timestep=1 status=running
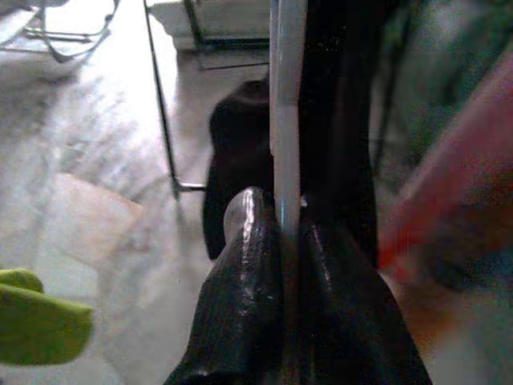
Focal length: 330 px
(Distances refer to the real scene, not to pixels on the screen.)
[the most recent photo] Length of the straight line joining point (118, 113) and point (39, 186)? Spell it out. Thirty-five centimetres
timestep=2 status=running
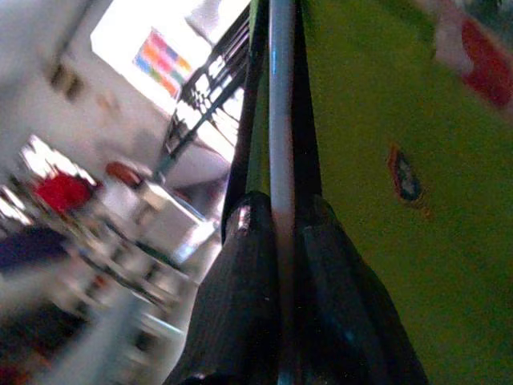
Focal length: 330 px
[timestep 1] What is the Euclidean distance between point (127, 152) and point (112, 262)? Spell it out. Thirty-seven centimetres
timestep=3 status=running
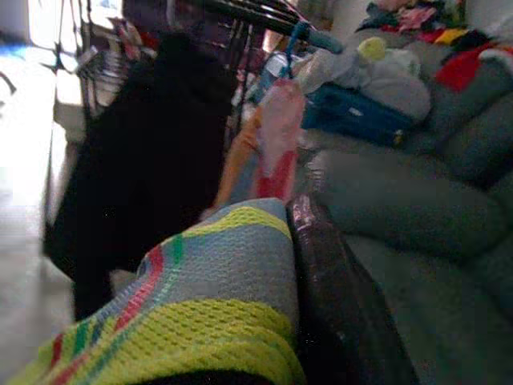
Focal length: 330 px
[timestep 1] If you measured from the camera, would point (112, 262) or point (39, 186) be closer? Point (112, 262)
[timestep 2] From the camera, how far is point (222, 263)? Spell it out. Seven centimetres
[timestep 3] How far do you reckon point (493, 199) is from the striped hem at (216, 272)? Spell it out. One hundred seven centimetres
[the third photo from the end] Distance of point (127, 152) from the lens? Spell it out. One hundred centimetres
